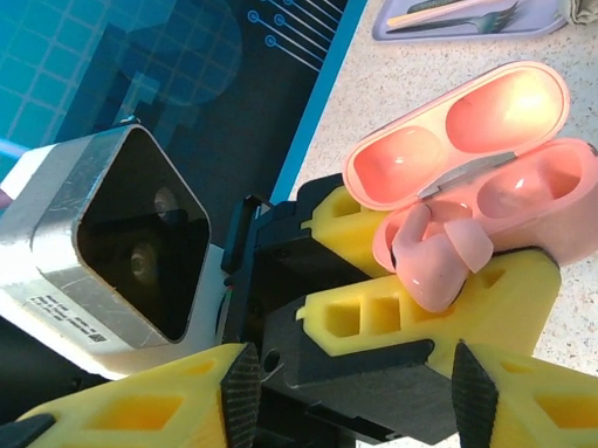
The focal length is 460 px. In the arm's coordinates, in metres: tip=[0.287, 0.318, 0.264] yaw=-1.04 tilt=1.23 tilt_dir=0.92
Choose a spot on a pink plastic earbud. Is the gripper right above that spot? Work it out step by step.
Pink plastic earbud: pixel (433, 267)
Spot straight below the gripper: (401, 377)
Offset right in the image ≈ 0.015 m
Offset up in the image ≈ 0.020 m
Image right, in the arm's axes = (cos(yaw), sin(yaw)) = (cos(-1.04), sin(-1.04)) = (0.506, -0.862)
Image up, in the arm's axes = (-sin(yaw), cos(yaw)) = (0.862, 0.506)
Move = offset right × image right + offset up × image up = 0.015 × (0.506, -0.862) + 0.020 × (0.862, 0.506) = (0.025, -0.003) m
New position = tip + move = (0.287, 0.318) + (0.025, -0.003) = (0.312, 0.315) m
Length of the move = √(0.025² + (-0.003)²) = 0.025 m
Lined up (within 0.02 m)? 0.025 ≥ 0.02, so no
